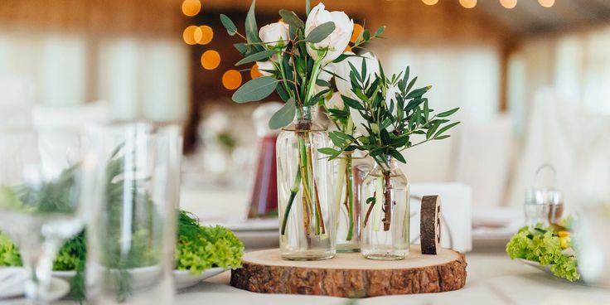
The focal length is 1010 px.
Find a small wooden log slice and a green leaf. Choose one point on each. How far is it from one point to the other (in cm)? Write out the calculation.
Small wooden log slice: at (351, 273), depth ~ 110.0 cm
Green leaf: at (255, 89), depth ~ 116.8 cm
Offset across the image ~ 23.1 cm
Depth offset = 116.8 - 110.0 = 6.8 cm
Distance = sqrt(offset across the image**2 + depth offset**2) = sqrt(23.1**2 + 6.8**2) = 24.1 cm
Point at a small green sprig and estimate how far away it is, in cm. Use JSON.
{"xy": [387, 115], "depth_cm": 117.8}
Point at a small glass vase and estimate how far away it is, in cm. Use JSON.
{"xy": [304, 191], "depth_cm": 117.4}
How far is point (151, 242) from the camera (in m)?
0.934
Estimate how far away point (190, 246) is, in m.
1.109
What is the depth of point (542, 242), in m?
1.186
